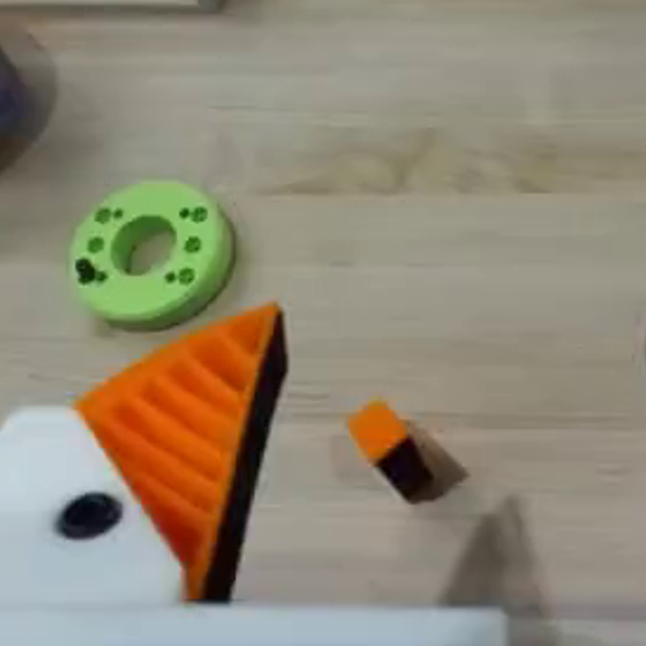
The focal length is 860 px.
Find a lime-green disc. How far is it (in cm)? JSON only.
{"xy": [142, 300], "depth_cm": 46.5}
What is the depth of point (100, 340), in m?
0.480
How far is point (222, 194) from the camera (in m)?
0.513
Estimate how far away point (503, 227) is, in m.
0.483
